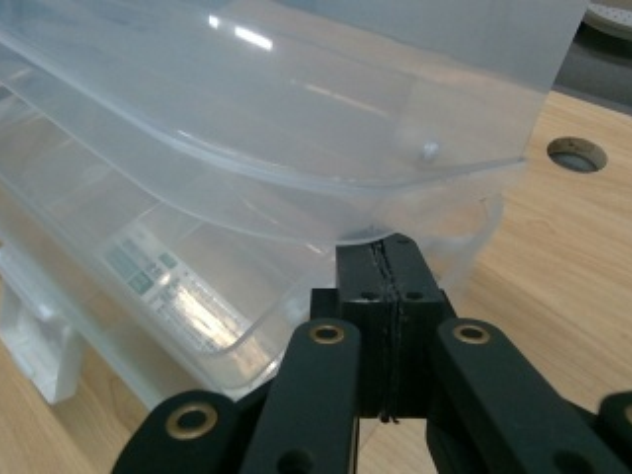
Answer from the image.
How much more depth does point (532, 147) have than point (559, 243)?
Point (532, 147) is farther by 7.2 centimeters.
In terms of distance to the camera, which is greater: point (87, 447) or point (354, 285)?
I think point (87, 447).
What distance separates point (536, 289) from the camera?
Depth: 28.9 centimeters.
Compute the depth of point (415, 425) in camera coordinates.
Its depth is about 24.1 centimeters.
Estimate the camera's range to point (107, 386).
Roughly 27.6 centimeters from the viewpoint.
